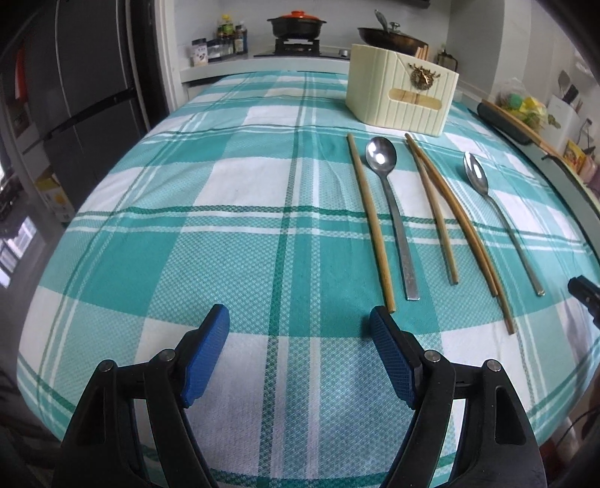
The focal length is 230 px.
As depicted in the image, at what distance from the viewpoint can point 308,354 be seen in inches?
4.22

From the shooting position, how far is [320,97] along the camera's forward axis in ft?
1.254

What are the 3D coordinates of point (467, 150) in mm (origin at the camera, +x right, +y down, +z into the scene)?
(288, -167, 290)

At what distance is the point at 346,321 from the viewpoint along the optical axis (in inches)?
4.69

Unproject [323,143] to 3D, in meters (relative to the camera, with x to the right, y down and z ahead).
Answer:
(0.029, -0.120, 0.246)

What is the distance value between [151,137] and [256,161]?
211mm

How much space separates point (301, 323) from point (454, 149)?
35.5 cm

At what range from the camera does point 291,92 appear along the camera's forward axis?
0.405m

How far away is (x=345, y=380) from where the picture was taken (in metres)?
0.098

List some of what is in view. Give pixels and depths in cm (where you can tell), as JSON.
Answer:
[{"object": "red-lidded pot", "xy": [296, 22]}, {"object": "cream utensil holder", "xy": [401, 89], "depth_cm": 24.7}, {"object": "steel spoon", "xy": [392, 214], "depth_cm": 17.3}, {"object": "single chopstick", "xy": [373, 221], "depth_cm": 16.3}, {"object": "fridge", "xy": [75, 94]}]

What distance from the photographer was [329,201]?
182mm

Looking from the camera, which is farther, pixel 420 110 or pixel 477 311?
pixel 420 110

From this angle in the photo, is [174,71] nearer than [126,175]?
No

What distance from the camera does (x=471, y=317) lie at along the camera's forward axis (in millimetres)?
116

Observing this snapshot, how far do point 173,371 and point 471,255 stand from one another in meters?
0.205

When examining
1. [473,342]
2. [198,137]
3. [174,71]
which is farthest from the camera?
[174,71]

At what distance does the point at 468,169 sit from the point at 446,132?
18.3cm

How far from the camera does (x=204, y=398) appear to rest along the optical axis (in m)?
0.089
